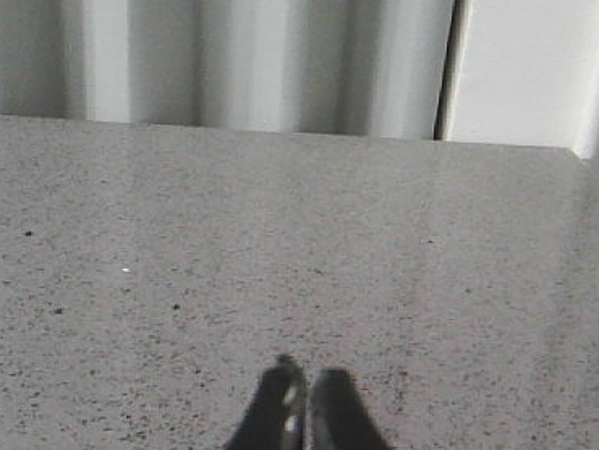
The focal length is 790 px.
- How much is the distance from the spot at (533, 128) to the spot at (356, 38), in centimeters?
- about 17.7 cm
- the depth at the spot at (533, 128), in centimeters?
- about 70.2 cm
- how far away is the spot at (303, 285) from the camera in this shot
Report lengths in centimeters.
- about 45.9 cm
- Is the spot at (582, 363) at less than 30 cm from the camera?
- no
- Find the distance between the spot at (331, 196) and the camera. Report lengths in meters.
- about 0.578 m
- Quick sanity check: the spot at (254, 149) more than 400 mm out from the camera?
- yes
